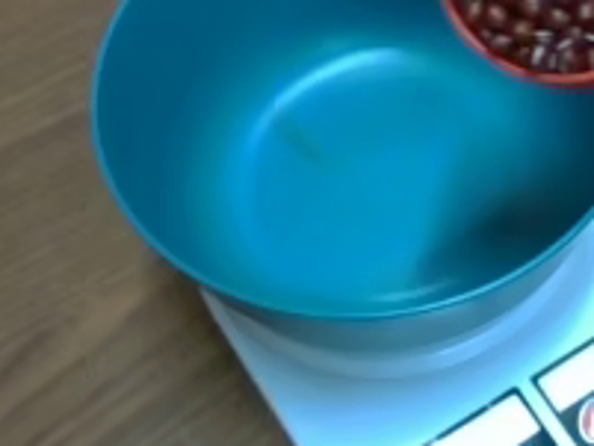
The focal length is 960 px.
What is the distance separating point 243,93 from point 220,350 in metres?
0.10

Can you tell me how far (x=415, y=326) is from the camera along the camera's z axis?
0.28 meters

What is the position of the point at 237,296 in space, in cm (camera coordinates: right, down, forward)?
(-1.5, 2.0, 26.4)

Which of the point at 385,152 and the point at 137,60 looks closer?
the point at 137,60

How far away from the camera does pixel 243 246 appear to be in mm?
344

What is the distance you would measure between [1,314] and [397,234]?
16.3 centimetres

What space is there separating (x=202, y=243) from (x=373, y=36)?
108 millimetres

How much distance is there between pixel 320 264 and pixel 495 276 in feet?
0.20

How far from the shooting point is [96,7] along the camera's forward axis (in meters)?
0.48

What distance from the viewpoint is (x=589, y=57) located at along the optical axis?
0.741ft

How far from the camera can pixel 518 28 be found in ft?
0.76

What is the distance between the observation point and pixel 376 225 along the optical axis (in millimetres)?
344

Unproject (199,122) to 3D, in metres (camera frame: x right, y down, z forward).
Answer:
(-0.033, -0.034, 0.358)

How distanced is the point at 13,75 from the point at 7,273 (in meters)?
0.10

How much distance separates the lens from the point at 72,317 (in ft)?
1.29

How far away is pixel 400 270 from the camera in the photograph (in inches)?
13.17

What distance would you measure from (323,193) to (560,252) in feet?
0.36

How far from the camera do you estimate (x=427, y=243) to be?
0.34 metres

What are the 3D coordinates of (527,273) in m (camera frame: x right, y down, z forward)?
(0.064, 0.014, 0.261)
